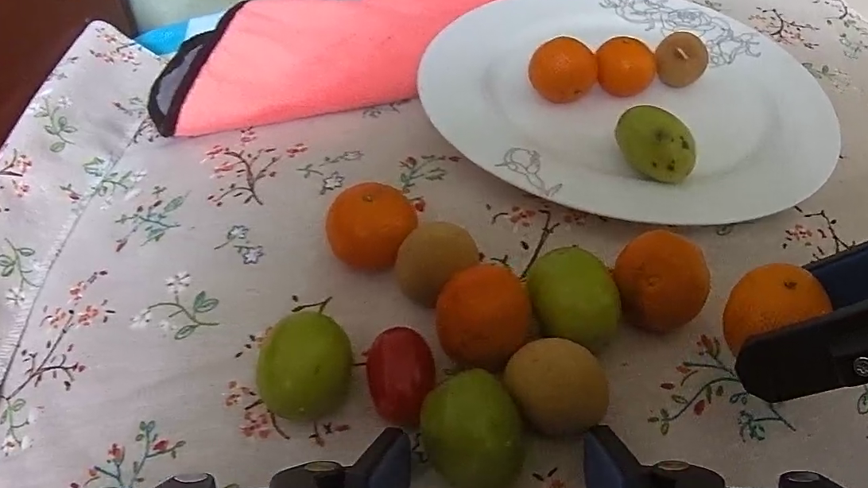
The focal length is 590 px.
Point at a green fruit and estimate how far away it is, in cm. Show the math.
Location: (471, 424)
Edge pixels: (436, 387), (513, 480)
Size in pixels = sqrt((513 - 436)**2 + (480 - 387)**2) = 121 px
Actual size ~ 3.3 cm
Distance = focal length * actual size / size in pixels = 590 * 3.3 / 121 = 16.1 cm
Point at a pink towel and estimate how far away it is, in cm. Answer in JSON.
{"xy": [282, 58], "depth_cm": 26.8}
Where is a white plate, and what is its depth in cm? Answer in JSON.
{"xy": [763, 126], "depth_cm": 25.8}
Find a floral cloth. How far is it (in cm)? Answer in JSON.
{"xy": [114, 276], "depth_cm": 21.8}
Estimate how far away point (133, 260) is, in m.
0.22
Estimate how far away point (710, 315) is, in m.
0.20
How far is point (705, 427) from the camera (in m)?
0.17
